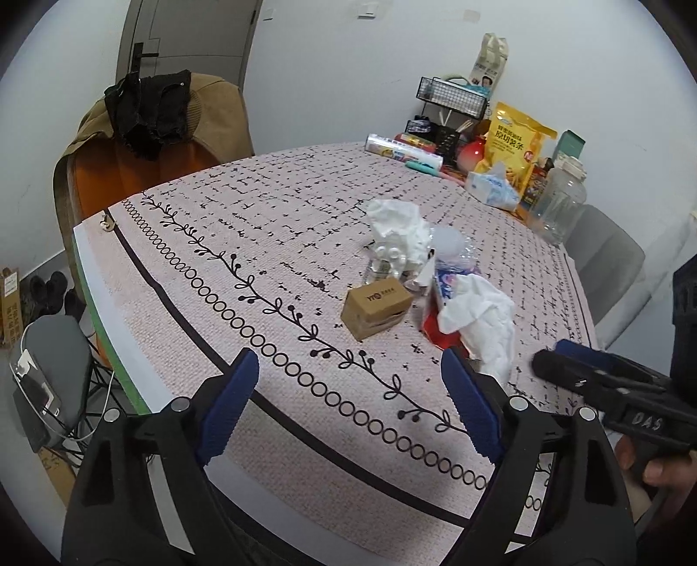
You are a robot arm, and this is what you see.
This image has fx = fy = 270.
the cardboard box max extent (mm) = 56
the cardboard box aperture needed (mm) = 38
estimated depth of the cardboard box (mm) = 185
